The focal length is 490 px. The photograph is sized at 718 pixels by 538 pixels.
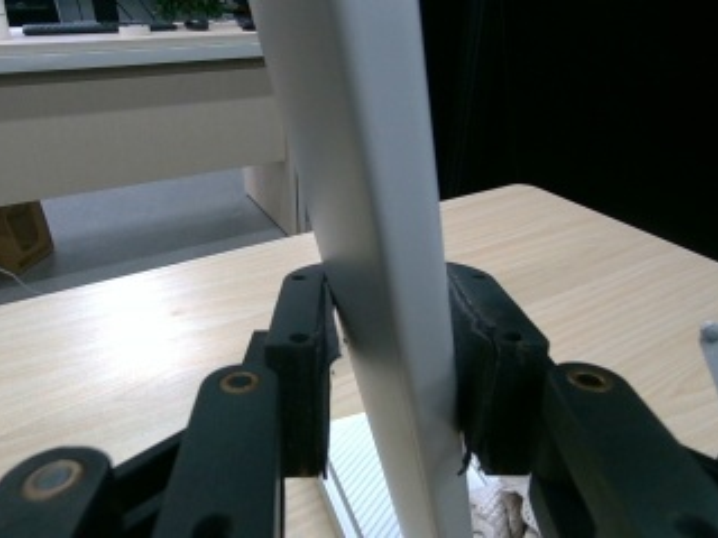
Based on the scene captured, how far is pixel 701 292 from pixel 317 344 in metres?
0.505

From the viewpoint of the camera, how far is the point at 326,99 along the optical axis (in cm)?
6.4

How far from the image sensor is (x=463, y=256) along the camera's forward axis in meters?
0.514

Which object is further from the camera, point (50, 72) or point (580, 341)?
point (50, 72)

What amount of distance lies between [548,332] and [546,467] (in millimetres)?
353

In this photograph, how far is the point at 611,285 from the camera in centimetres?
46.8

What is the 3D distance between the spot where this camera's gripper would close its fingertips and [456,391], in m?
0.036

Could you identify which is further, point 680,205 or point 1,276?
point 1,276

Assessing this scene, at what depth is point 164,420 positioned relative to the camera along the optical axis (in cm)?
31.2

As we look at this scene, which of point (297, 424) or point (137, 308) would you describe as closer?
point (297, 424)

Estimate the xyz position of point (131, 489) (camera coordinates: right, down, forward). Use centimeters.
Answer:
(-3.0, 2.9, 6.3)

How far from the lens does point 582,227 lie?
0.581 m

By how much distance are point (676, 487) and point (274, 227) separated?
2.036 metres

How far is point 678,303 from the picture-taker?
0.446 m

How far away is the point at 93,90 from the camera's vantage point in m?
1.337

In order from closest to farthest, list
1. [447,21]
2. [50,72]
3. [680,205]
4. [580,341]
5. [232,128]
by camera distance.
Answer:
[580,341]
[680,205]
[50,72]
[447,21]
[232,128]

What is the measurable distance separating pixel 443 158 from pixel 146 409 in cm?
146.1

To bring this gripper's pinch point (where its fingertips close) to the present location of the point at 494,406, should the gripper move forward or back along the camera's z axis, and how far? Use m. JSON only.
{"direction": "back", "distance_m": 0.036}

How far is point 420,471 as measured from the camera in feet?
0.287

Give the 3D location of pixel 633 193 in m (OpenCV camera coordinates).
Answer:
(0.695, -0.190, 1.247)

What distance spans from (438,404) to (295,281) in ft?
0.125

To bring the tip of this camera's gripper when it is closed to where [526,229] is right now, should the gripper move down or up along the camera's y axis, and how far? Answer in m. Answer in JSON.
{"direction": "up", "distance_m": 0.053}

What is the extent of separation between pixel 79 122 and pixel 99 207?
2.957 feet

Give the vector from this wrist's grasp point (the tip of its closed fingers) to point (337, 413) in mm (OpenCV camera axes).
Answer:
(-21, 88, 208)

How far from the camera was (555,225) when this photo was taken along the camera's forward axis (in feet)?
1.915

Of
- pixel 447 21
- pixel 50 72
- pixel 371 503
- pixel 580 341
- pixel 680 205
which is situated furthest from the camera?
pixel 447 21

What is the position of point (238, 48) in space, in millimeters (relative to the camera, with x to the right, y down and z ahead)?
(-364, -669, 1460)
